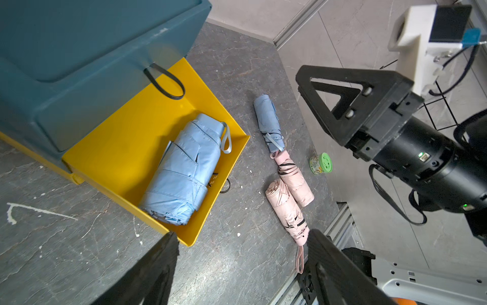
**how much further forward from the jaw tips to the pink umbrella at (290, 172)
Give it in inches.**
About 13.8 inches along the axis.

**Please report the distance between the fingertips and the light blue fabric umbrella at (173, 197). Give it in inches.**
The gap is 5.6 inches.

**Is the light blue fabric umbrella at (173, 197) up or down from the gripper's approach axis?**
The gripper should go down.

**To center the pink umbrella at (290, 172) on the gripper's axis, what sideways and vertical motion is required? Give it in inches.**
It's 5.4 inches to the right and 7.9 inches down in the gripper's frame.

